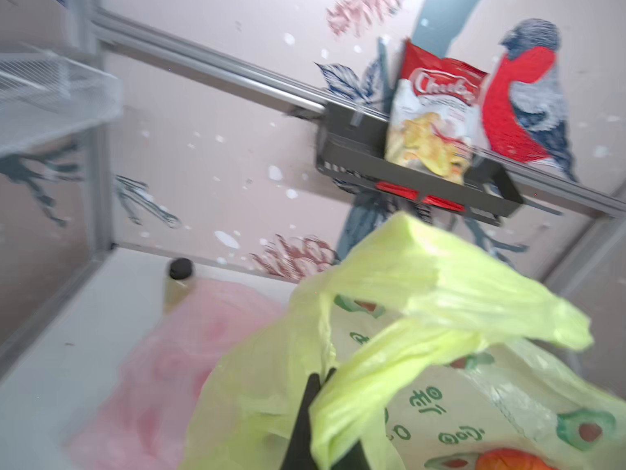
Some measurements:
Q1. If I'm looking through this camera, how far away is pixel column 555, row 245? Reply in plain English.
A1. Its depth is about 785 millimetres.

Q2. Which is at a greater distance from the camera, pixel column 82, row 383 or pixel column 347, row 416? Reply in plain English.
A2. I'd go with pixel column 82, row 383.

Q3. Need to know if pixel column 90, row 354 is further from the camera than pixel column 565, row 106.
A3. No.

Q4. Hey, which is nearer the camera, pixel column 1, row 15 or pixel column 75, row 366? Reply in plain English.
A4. Closer: pixel column 1, row 15

